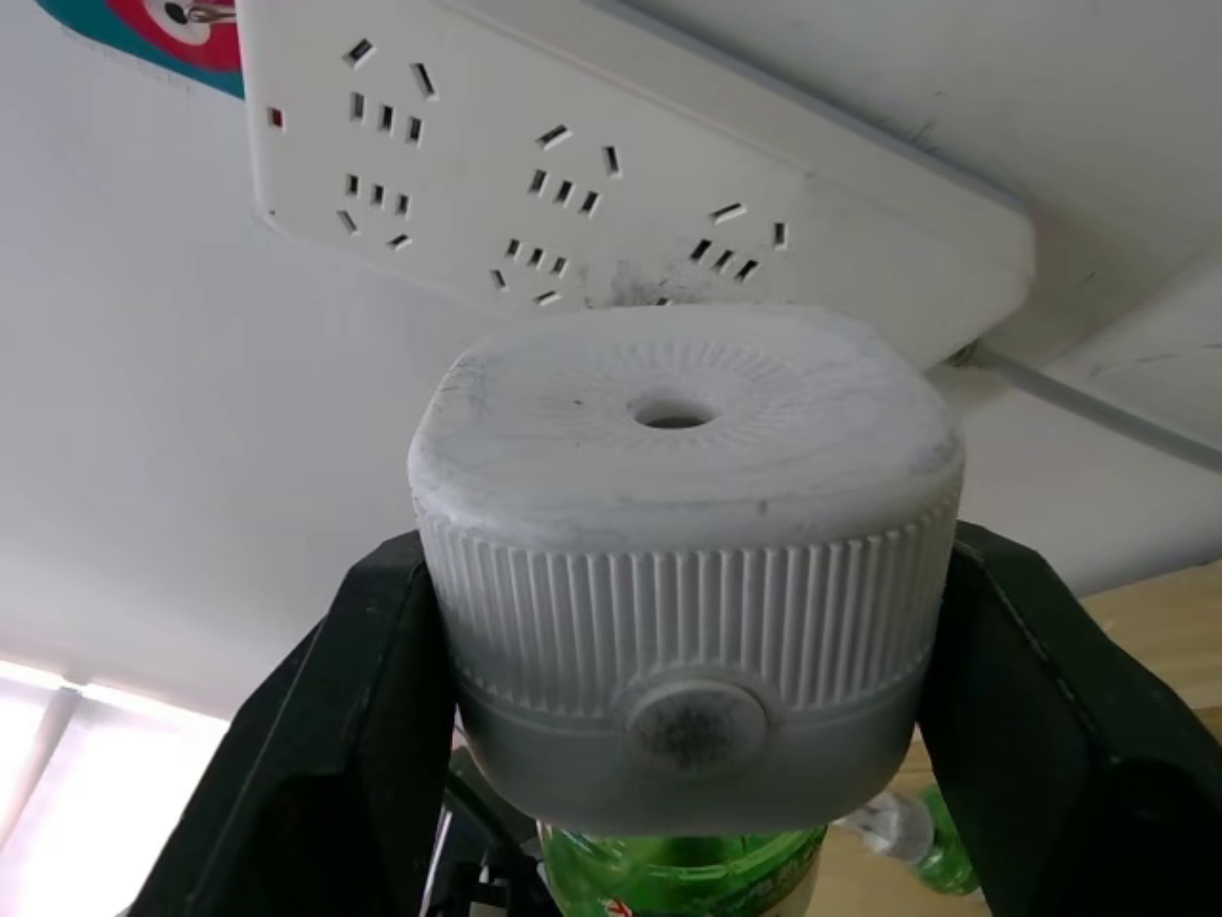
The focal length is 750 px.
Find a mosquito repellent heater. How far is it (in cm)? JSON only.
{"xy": [682, 566], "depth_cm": 6.4}
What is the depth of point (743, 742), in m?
0.07
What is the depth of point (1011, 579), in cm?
7.5
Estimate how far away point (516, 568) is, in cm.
6.7
